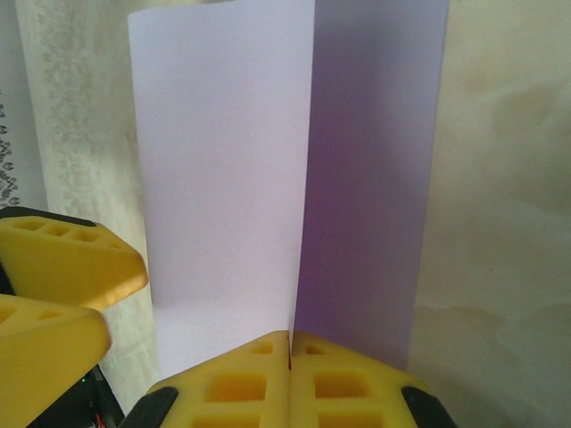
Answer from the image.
how far left or right do the fingers have to go to be in line with the paper at pixel column 223, row 70
Reply in plain English. -> It comes to 20 millimetres left.
In gripper-forward terms, how far away is the paper at pixel column 223, row 70 from the tips? Reply in plain English. -> 49 millimetres more.
Relative to the claw's center line in the wrist camera, how far up or down is the paper at pixel column 223, row 70? Reply in plain English. -> About 66 millimetres up.
